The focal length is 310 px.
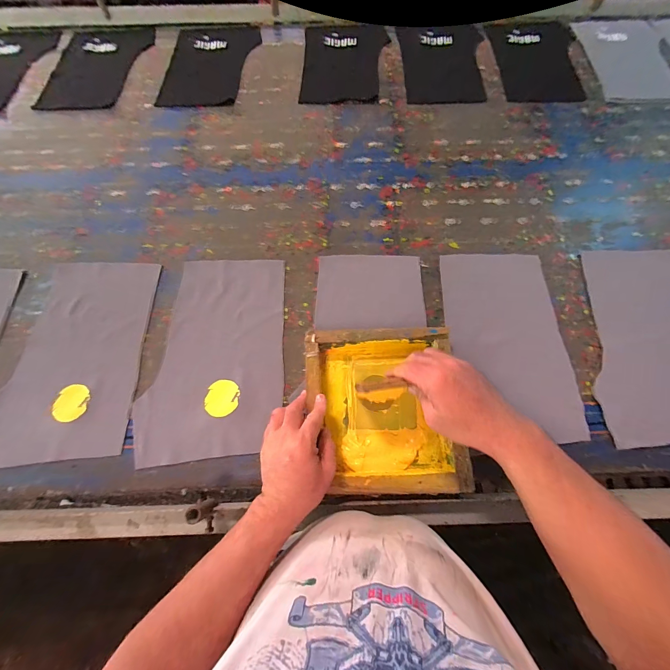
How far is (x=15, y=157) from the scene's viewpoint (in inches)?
27.19

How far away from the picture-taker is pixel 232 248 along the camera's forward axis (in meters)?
0.62

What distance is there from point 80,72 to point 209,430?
101.7 cm

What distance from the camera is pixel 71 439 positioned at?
0.50 meters

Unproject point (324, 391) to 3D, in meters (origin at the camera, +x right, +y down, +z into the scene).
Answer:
(-0.018, 0.095, 0.518)

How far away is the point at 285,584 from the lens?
0.31 metres

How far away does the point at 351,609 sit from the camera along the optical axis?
27.1 cm

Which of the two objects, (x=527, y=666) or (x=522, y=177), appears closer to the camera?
(x=527, y=666)

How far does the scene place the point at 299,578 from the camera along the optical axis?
313 mm

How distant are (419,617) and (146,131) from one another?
0.99 metres

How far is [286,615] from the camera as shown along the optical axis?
27.2 centimetres

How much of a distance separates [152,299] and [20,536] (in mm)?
404

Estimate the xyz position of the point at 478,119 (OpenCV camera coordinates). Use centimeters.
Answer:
(33.8, -50.5, 72.4)

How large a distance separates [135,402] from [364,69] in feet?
3.11

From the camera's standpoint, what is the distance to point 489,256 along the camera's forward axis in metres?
0.60

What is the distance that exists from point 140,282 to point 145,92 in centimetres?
57.0

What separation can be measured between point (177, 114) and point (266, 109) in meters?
0.22

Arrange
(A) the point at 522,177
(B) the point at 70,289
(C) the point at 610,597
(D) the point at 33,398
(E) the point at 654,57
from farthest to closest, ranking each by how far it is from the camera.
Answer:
1. (E) the point at 654,57
2. (A) the point at 522,177
3. (B) the point at 70,289
4. (D) the point at 33,398
5. (C) the point at 610,597

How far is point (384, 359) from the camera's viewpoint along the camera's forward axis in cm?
52.2

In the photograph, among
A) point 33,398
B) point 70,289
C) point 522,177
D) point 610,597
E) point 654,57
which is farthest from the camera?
point 654,57

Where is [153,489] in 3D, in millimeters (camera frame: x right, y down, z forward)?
(-285, 243, 484)

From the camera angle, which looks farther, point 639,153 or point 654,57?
point 654,57
